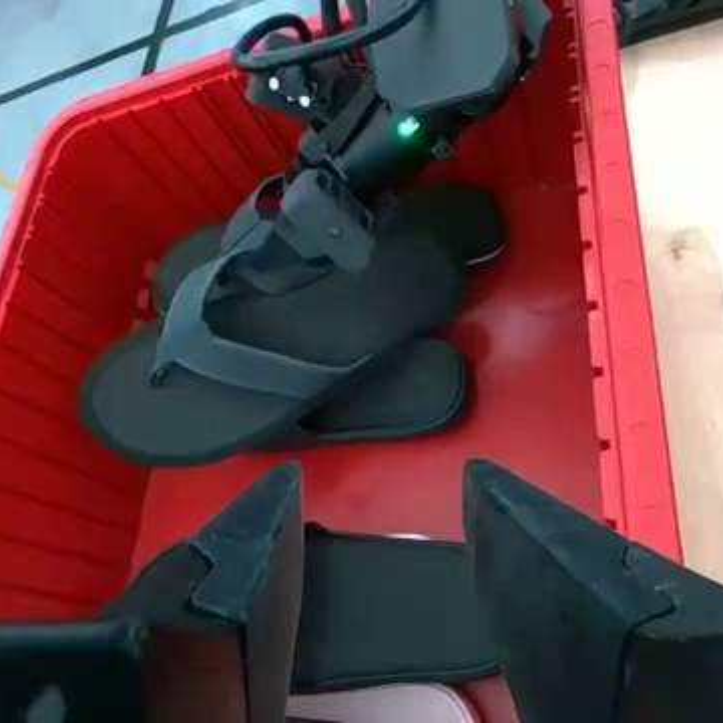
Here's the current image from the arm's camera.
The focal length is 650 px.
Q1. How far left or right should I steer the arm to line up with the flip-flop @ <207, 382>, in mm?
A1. Left by 90 millimeters.

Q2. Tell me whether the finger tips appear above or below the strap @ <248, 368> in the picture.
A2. Below.

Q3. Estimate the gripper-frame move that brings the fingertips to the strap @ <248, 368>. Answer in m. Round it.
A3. Left by 0.06 meters; down by 0.09 meters; forward by 0.30 meters.

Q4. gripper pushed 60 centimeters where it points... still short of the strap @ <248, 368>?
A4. No.

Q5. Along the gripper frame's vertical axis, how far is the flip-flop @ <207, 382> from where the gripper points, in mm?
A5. Down by 107 millimeters.

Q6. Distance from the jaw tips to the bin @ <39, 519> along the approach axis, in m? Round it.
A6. 0.32 meters.

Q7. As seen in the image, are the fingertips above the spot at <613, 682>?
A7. Yes.

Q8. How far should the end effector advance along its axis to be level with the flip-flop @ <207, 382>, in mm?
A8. 320 millimeters.

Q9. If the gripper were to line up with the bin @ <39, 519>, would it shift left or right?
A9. Left.

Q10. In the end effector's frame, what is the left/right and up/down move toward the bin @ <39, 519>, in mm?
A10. Left by 222 millimeters; down by 215 millimeters.

